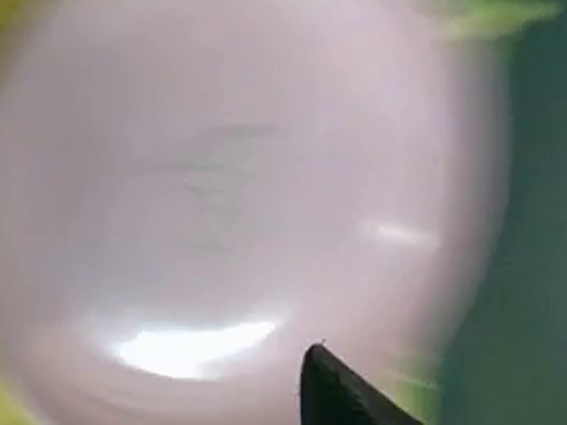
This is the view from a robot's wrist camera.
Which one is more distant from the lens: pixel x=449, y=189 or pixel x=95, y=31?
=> pixel x=449, y=189
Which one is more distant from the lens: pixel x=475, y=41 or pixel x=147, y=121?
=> pixel x=475, y=41
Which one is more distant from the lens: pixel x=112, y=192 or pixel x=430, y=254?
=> pixel x=430, y=254
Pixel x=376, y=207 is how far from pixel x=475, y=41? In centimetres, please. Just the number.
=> 7.2
